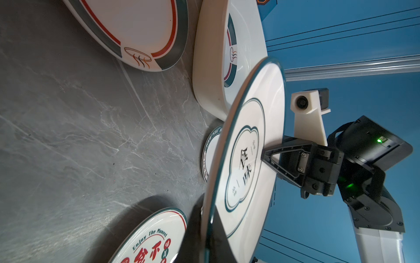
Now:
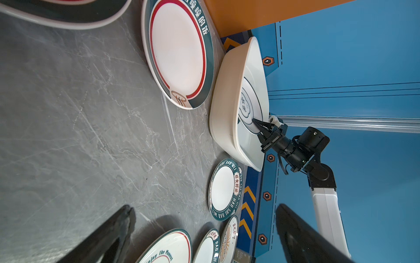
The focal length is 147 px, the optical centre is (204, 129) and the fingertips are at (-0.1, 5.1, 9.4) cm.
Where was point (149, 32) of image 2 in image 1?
out of view
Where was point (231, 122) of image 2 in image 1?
[218, 84]
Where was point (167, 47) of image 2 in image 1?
out of view
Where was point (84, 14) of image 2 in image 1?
out of view
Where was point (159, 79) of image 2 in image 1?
[98, 33]
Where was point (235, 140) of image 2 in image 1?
[225, 105]
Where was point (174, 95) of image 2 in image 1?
[129, 52]
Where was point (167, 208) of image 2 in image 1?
[151, 189]
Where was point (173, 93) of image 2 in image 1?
[128, 50]
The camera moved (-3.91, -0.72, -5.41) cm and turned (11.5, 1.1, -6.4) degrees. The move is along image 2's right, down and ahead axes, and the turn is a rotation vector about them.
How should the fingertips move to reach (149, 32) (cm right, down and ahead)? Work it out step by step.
Same point in image 1: out of view, so can't triangulate
Depth by eye ≈ 21.3 cm
Right of the camera ≈ -7.9 cm
Down from the camera ≈ -13.0 cm
Offset = (right, down, depth) − fingertips = (-7.9, -13.0, 21.3) − (-0.1, 5.1, 9.4) = (-7.8, -18.1, 11.9) cm
Would closing now pinch that exact spot? no
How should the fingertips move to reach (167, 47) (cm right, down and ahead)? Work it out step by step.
Same point in image 1: out of view, so can't triangulate
Depth by eye ≈ 26.0 cm
Right of the camera ≈ -6.5 cm
Down from the camera ≈ -13.5 cm
Offset = (right, down, depth) − fingertips = (-6.5, -13.5, 26.0) − (-0.1, 5.1, 9.4) = (-6.4, -18.6, 16.6) cm
Would closing now pinch that exact spot? no
